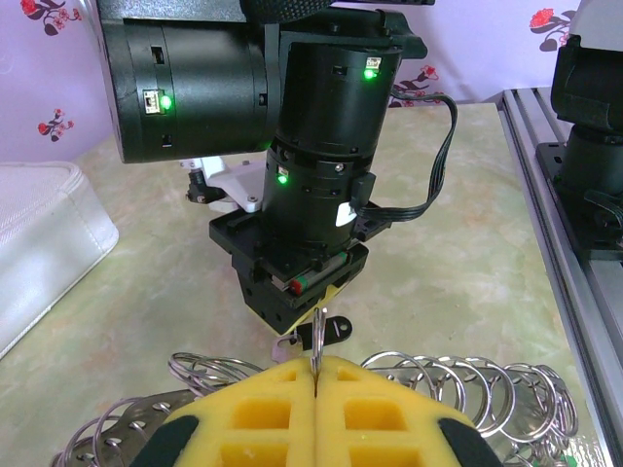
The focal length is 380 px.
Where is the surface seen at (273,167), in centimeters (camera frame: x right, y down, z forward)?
(-1.9, -3.2, 18.6)

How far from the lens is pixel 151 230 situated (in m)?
0.45

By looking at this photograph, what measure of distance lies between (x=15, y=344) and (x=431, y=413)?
1.299ft

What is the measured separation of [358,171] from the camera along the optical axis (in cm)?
18.1

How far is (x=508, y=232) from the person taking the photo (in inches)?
14.01

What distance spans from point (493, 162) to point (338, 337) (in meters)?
0.31

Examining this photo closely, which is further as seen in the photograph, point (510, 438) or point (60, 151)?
point (60, 151)

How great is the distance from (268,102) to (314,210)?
62mm

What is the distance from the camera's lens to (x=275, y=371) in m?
0.08

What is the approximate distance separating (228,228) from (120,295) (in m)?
0.22

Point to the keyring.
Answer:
(318, 336)

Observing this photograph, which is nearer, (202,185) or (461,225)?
(202,185)

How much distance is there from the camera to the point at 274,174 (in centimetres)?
18.6

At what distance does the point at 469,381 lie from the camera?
0.24 m

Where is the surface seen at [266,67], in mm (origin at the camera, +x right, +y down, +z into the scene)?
(-16, -60, 137)

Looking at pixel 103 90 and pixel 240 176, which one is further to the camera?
pixel 103 90

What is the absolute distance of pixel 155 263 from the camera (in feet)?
1.31

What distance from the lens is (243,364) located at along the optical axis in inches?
10.69
